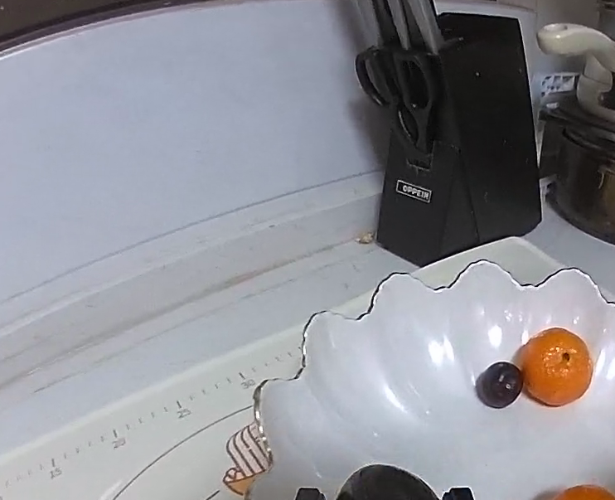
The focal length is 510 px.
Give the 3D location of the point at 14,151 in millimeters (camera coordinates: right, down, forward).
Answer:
(-223, -87, 340)

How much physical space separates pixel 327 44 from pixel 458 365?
12.29 inches

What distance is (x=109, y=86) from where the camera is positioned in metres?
0.366

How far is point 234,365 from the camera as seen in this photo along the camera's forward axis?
36.3cm

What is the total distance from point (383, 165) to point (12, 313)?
0.386 m

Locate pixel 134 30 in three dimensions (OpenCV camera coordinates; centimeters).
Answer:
(-13.7, -17.7, 35.9)

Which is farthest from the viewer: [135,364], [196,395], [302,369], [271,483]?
[135,364]

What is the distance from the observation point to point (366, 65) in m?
0.423

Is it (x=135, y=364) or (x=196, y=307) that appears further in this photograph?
(x=196, y=307)

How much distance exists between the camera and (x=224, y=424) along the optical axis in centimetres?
31.0

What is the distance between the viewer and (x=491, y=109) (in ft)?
1.355

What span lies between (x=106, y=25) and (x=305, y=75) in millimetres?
184

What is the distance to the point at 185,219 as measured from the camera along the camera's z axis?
1.447ft

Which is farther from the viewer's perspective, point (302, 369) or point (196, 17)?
point (196, 17)

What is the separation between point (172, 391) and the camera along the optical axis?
0.344m

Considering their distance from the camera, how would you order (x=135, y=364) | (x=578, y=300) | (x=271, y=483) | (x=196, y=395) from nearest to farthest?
1. (x=271, y=483)
2. (x=578, y=300)
3. (x=196, y=395)
4. (x=135, y=364)

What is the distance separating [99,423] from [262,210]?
0.242 metres

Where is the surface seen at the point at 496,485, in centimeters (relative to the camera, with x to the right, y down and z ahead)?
(10.1, 12.5, 23.9)

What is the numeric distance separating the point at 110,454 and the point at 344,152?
0.349 metres

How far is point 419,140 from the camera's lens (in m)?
0.426

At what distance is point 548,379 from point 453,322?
0.070m

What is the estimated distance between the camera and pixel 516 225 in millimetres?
498

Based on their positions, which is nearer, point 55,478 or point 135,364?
point 55,478
